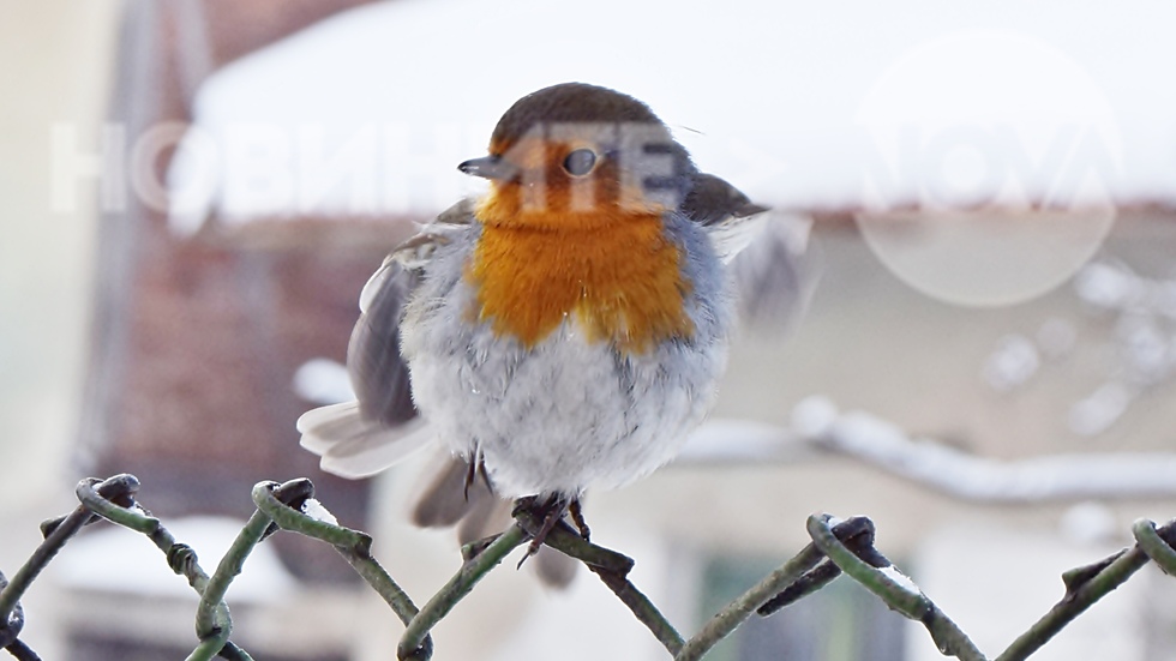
is the bird over 50 mm wide
Answer yes or no. Yes.
Looking at this photo, what's the depth of the bird? ~362 mm.
